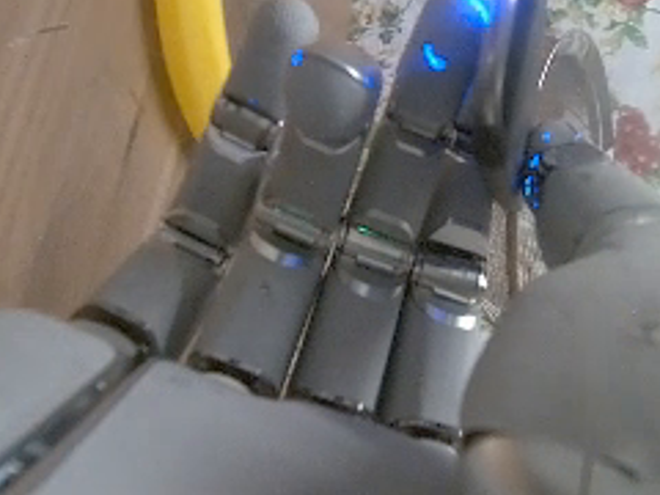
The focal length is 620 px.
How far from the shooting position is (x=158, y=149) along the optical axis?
361mm

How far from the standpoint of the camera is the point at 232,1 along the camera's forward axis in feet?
1.454

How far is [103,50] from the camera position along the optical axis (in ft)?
0.998

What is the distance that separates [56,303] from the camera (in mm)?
287

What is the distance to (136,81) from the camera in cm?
33.5

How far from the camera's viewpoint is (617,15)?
75.2cm

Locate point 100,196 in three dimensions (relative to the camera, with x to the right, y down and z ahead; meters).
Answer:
(-0.106, -0.022, 0.312)

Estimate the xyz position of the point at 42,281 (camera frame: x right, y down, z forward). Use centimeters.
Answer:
(-11.8, 1.3, 27.8)

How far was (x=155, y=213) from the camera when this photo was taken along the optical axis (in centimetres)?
36.5

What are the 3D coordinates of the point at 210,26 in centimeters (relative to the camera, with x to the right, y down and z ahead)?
(-6.1, -11.0, 34.2)

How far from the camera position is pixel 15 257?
260mm

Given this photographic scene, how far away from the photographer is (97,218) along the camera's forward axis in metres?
0.312
